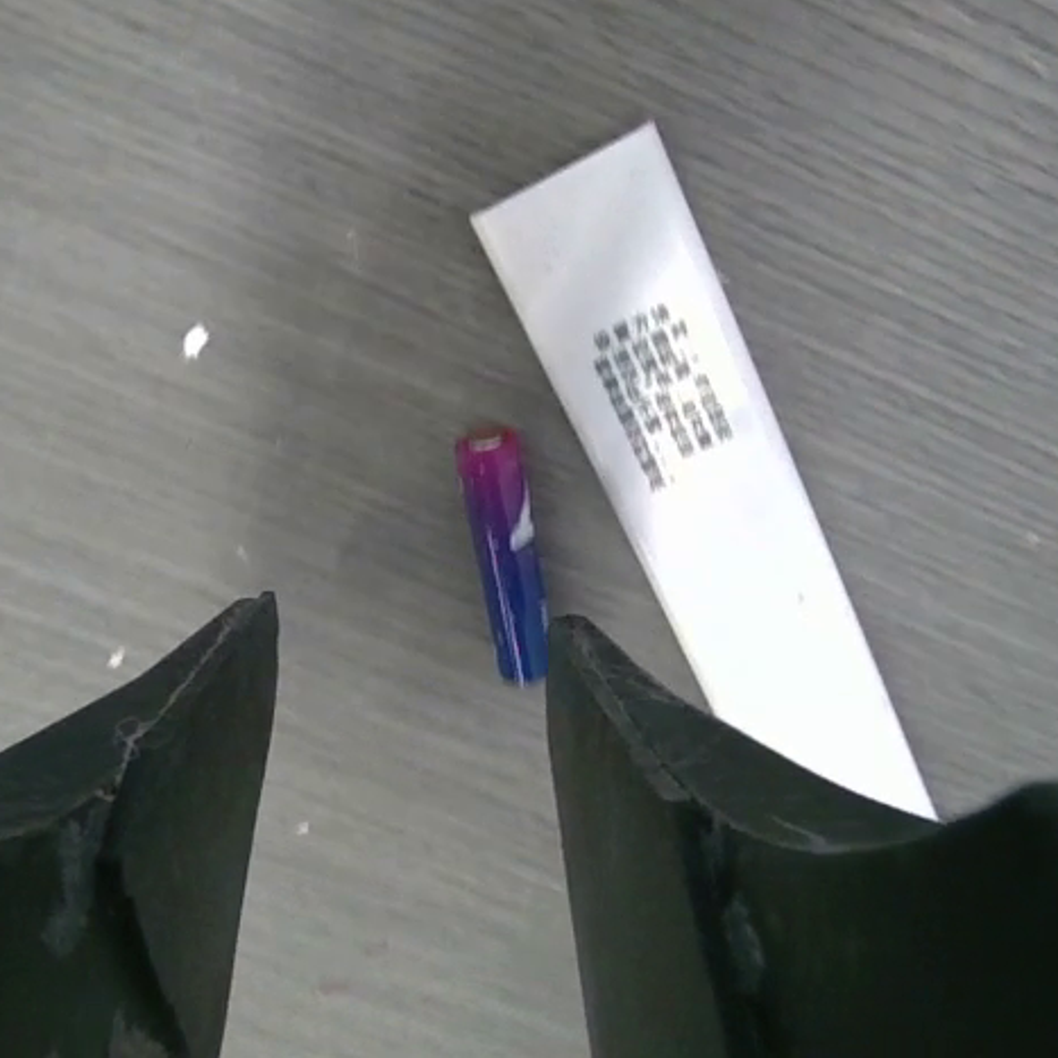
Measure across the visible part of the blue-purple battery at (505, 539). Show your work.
Actual size ≈ 4.5 cm
Opposite edges: (483, 428), (534, 679)
Size in pixels = √((534 - 483)² + (679 - 428)²) = 256 px
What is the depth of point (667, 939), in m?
0.075
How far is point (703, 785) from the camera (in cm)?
8.1
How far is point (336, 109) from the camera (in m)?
0.142
